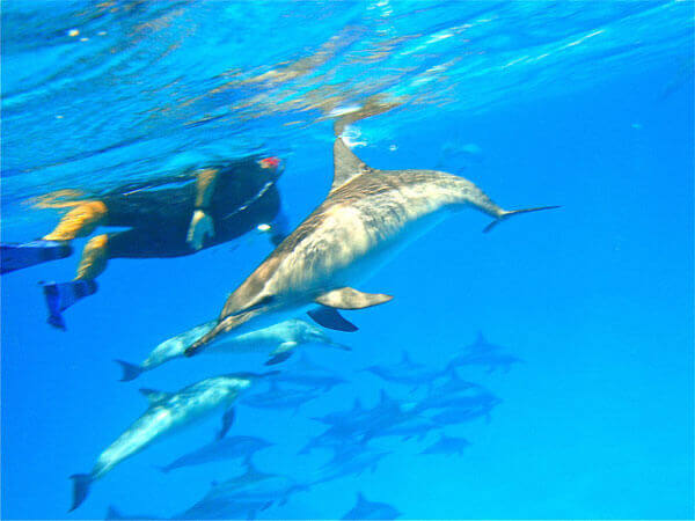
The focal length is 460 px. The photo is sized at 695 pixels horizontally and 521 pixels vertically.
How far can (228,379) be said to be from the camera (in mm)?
10258

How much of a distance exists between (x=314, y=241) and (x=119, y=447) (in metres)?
7.32

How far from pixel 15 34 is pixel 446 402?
15073mm

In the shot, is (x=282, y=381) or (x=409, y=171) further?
(x=282, y=381)

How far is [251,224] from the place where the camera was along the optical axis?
9.63m

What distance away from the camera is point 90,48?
21.7ft

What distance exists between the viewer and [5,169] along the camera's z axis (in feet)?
34.8

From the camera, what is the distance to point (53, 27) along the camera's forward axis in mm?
5844

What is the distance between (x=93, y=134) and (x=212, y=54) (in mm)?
3681

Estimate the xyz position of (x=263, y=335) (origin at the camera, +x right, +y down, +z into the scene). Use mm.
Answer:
(-1849, 1645, 10070)

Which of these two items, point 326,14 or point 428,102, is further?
point 428,102

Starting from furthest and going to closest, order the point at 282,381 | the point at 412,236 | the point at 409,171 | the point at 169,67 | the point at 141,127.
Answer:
the point at 282,381 > the point at 141,127 > the point at 169,67 > the point at 409,171 > the point at 412,236

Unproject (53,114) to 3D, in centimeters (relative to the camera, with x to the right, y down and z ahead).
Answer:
(-538, -269, 838)

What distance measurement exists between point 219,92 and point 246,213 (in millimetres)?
2627

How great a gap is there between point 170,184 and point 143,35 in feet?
27.5

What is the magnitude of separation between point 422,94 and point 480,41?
406cm

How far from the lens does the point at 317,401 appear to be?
119 feet

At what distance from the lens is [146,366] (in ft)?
31.5

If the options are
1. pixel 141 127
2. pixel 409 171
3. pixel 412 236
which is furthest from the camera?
pixel 141 127

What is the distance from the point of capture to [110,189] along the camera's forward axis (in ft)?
45.3

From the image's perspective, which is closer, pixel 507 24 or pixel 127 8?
pixel 127 8

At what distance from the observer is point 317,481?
1491cm

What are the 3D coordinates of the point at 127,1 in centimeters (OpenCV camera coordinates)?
(-278, -328, 580)
